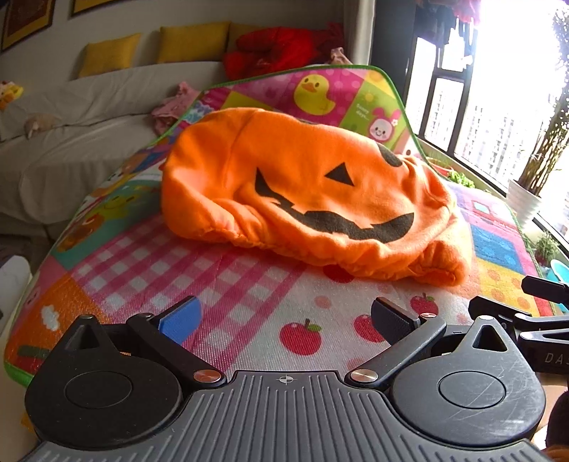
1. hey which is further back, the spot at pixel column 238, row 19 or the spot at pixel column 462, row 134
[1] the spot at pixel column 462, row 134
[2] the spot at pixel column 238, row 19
1
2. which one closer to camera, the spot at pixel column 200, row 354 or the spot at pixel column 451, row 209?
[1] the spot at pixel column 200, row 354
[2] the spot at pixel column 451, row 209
1
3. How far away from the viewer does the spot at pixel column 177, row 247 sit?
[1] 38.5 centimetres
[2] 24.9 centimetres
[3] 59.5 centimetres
2
